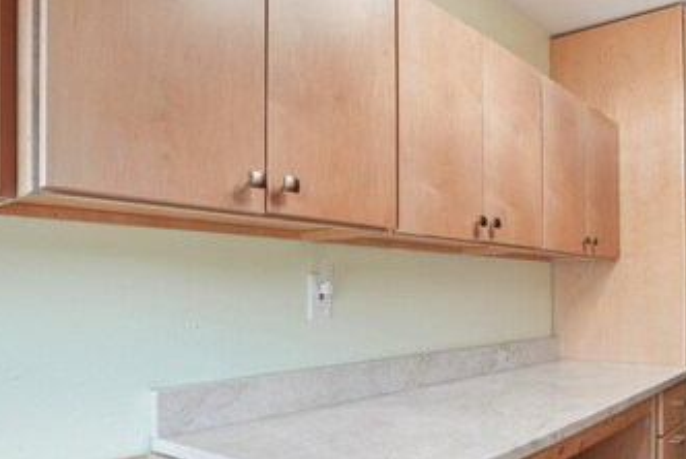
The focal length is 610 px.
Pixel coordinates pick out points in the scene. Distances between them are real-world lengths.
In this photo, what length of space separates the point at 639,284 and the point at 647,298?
72mm

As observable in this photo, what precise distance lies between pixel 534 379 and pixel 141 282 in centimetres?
137

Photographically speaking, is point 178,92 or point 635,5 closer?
point 178,92

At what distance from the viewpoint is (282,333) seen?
1646 millimetres

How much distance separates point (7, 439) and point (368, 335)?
96cm

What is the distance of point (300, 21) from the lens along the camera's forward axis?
4.46 feet

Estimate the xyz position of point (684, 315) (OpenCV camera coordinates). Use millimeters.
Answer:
(1401, 349, 2305)

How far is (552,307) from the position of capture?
274 cm

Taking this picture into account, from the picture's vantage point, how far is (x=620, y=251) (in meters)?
2.54

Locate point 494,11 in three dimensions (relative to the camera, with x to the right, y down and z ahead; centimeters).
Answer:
(63, -89, 251)

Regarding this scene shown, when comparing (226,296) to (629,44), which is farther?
(629,44)

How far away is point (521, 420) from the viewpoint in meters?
1.42

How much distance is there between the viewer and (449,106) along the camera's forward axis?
1.71 meters

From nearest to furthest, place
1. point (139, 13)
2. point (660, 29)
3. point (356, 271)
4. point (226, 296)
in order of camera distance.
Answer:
point (139, 13)
point (226, 296)
point (356, 271)
point (660, 29)

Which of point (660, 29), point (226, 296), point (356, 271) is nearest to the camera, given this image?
point (226, 296)

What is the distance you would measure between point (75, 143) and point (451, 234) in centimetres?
97

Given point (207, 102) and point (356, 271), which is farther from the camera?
point (356, 271)

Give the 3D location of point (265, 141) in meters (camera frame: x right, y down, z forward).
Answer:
(-0.14, -0.17, 1.27)

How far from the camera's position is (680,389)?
7.12ft

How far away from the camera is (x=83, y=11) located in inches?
41.9

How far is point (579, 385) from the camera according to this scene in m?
1.93

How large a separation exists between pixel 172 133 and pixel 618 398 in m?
1.39

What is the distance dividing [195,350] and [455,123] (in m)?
0.91
